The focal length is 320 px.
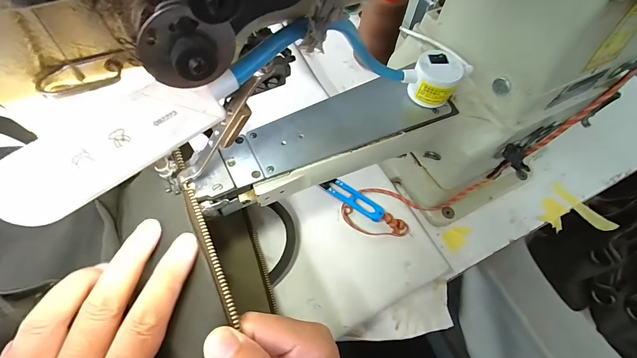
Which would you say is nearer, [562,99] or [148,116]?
[148,116]

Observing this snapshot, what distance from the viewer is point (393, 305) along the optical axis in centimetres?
34.3

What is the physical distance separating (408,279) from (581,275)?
32.3cm

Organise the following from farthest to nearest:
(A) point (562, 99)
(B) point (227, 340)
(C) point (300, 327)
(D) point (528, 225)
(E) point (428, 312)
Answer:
(D) point (528, 225) > (E) point (428, 312) > (A) point (562, 99) > (C) point (300, 327) > (B) point (227, 340)

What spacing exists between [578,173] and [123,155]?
1.770 ft

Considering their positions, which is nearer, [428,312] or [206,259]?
[206,259]

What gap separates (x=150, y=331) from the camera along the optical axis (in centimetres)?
16.9

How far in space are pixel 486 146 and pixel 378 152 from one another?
9.7cm

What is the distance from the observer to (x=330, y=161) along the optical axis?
0.250 m

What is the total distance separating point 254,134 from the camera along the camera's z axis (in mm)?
252

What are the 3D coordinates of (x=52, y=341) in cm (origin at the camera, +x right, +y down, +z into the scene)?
(-13.2, 8.1, 16.1)

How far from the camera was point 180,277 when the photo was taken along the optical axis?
0.188 m

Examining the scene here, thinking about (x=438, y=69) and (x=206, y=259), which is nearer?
(x=206, y=259)

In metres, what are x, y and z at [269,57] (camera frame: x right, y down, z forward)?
(-0.021, -0.052, 0.138)

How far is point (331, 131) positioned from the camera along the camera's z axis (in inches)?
10.17

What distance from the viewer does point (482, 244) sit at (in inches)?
14.98

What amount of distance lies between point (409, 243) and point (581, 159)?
1.000 feet

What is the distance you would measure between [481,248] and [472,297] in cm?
29.8

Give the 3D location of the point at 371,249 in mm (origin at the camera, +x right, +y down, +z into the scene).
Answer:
(56, 75, 342)

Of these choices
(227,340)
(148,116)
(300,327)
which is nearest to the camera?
(148,116)

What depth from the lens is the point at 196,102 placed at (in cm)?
12.0

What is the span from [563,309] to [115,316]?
2.099 feet

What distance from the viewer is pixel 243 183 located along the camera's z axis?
23.1 cm
